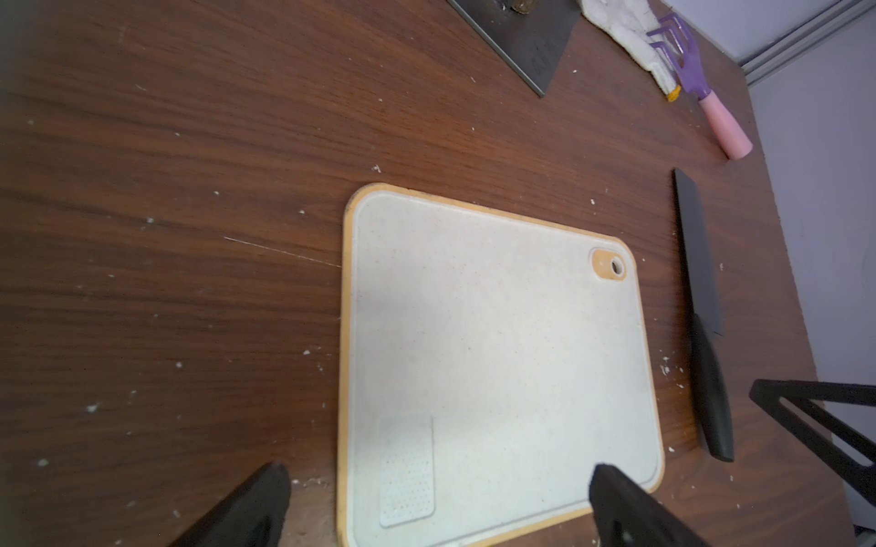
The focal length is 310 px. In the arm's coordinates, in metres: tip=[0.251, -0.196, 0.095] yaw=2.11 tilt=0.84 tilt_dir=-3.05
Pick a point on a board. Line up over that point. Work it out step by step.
Board: pixel (497, 380)
Going straight down, the gripper lands at: (375, 429)
Gap right in the image ≈ 0.077 m
Gap up in the image ≈ 0.023 m
Image right, in the arm's axes = (cos(yaw), sin(yaw)) = (cos(2.11), sin(2.11)) = (-0.513, 0.858)
Image up, in the arm's axes = (-sin(yaw), cos(yaw)) = (-0.858, -0.513)
Move = gap right × image right + gap up × image up = 0.077 × (-0.513, 0.858) + 0.023 × (-0.858, -0.513) = (-0.059, 0.054) m
Target = tip + move = (0.251, -0.196) + (-0.059, 0.054) = (0.192, -0.142) m
Length of the move = √((-0.059)² + 0.054²) = 0.080 m
Already lined up (within 0.02 m)? 0.080 ≥ 0.02, so no
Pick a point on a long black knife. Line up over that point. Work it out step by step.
Long black knife: pixel (704, 314)
Going straight down, the gripper lands at: (375, 429)
Gap right in the image ≈ 0.345 m
Gap up in the image ≈ 0.085 m
Image right, in the arm's axes = (cos(yaw), sin(yaw)) = (cos(2.11), sin(2.11)) = (-0.513, 0.858)
Image up, in the arm's axes = (-sin(yaw), cos(yaw)) = (-0.858, -0.513)
Move = gap right × image right + gap up × image up = 0.345 × (-0.513, 0.858) + 0.085 × (-0.858, -0.513) = (-0.250, 0.252) m
Target = tip + move = (0.251, -0.196) + (-0.250, 0.252) = (0.001, 0.056) m
Length of the move = √((-0.250)² + 0.252²) = 0.355 m
Already lined up (within 0.02 m)? 0.355 ≥ 0.02, so no
